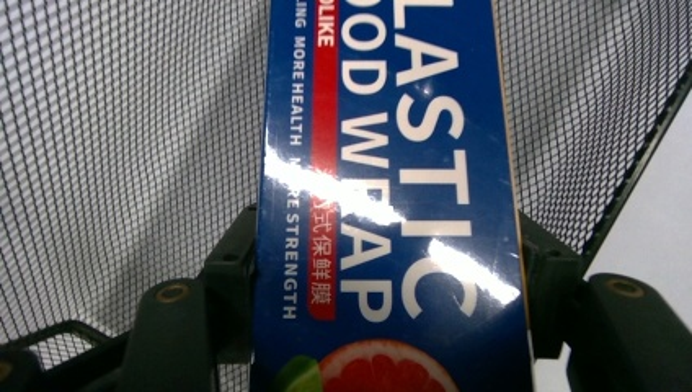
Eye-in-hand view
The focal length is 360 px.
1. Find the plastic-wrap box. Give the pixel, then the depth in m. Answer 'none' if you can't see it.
(387, 203), 0.063 m
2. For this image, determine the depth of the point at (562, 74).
Relative to the camera, the point at (562, 74) sits at a depth of 0.167 m.
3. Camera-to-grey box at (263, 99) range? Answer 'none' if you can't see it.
none
